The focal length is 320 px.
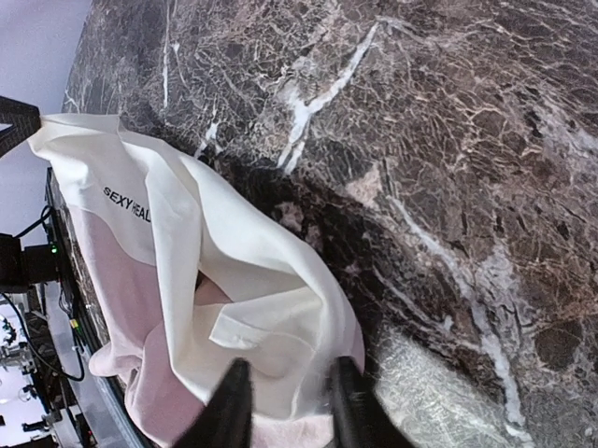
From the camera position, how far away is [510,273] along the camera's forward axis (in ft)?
0.26

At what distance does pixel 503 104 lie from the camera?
3.02 inches

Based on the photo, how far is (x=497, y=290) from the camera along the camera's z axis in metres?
0.08

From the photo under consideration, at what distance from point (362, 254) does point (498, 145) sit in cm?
6.0

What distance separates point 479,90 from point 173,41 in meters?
0.19

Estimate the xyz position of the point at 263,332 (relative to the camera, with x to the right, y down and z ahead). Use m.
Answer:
(-0.010, 0.041, 0.115)

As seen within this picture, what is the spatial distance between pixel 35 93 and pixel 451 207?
613mm

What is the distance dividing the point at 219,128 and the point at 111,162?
71mm

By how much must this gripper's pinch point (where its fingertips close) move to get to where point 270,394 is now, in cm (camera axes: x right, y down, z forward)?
(-0.7, 0.7, 0.6)

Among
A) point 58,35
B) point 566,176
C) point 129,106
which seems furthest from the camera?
point 58,35

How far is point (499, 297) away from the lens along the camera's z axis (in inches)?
3.24

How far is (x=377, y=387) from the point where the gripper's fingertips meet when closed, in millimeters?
40

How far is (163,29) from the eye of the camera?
192mm

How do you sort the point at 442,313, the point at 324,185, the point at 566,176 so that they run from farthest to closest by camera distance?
the point at 324,185
the point at 442,313
the point at 566,176

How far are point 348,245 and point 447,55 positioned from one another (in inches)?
2.95

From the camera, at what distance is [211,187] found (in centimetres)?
13.1

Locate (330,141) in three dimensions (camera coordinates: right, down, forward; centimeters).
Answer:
(1.5, -3.1, 11.6)

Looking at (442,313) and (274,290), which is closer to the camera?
(442,313)

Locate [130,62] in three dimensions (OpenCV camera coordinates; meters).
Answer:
(-0.138, -0.139, 0.228)

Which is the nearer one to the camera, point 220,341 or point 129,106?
point 220,341

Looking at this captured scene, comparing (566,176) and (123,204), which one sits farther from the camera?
(123,204)

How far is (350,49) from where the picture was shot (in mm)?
107

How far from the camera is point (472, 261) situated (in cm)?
8.8

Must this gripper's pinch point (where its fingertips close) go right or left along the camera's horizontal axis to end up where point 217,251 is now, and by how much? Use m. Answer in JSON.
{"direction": "left", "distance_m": 0.031}

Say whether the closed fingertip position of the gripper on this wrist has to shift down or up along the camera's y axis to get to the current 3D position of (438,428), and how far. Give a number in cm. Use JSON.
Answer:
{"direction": "down", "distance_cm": 2.5}

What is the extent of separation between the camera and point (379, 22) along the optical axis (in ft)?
0.32

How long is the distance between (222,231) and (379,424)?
9.2 centimetres
